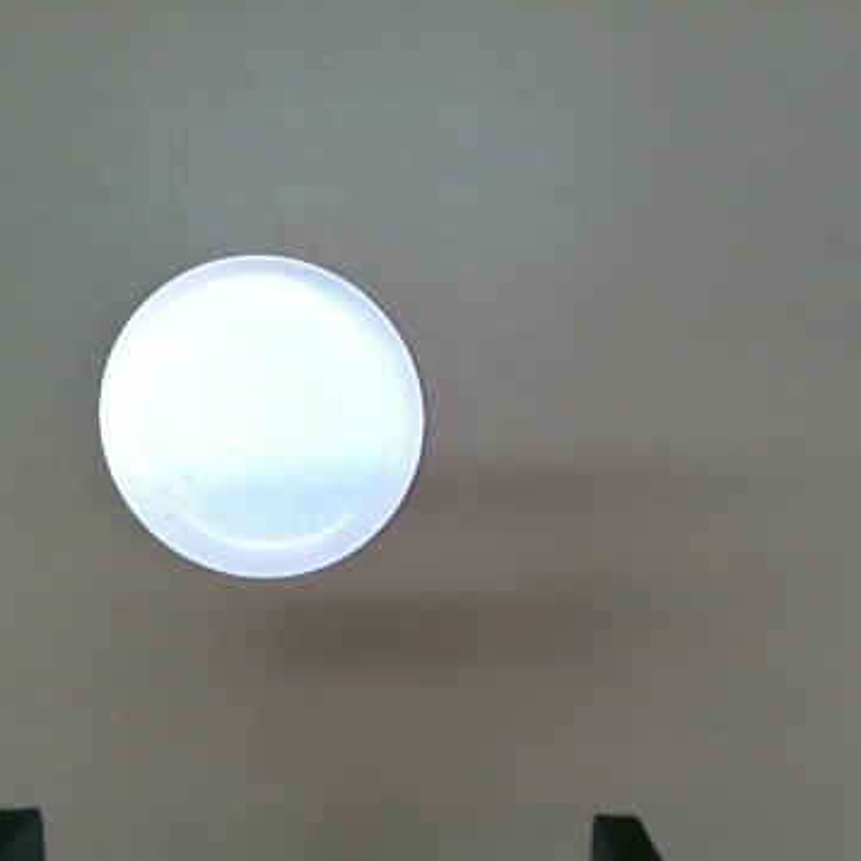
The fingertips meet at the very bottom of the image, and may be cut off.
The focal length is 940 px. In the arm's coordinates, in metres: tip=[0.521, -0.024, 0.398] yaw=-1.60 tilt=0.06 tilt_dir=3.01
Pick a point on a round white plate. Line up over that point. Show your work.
Round white plate: pixel (264, 416)
Where the gripper would land: (366, 480)
Error right in the image ~ -0.059 m
Error up in the image ~ 0.038 m
Image right, in the arm's axes = (cos(yaw), sin(yaw)) = (cos(-1.60), sin(-1.60)) = (-0.029, -1.000)
Image up, in the arm's axes = (-sin(yaw), cos(yaw)) = (1.000, -0.029)
Move = error right * image right + error up * image up = -0.059 * (-0.029, -1.000) + 0.038 * (1.000, -0.029) = (0.040, 0.058) m
New position = tip + move = (0.521, -0.024) + (0.040, 0.058) = (0.561, 0.034) m
Length of the move = sqrt(0.040**2 + 0.058**2) = 0.070 m
Lined up before moving (within 0.02 m)? 0.070 >= 0.02, so no
